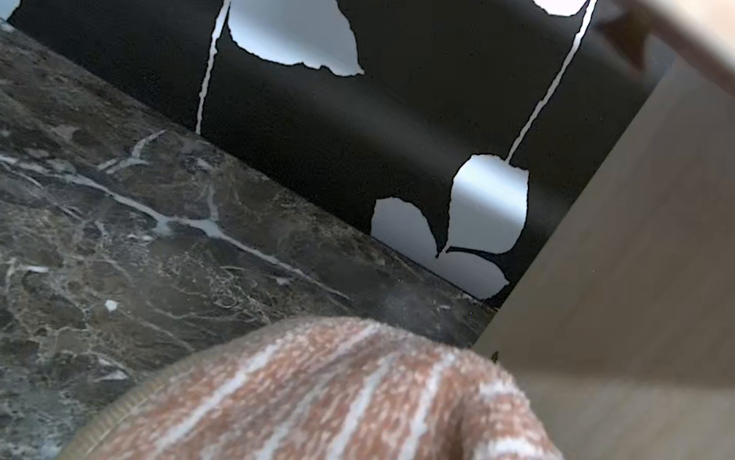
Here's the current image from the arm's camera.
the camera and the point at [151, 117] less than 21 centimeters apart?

No

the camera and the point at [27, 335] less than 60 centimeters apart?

Yes

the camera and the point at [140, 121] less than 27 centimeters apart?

No

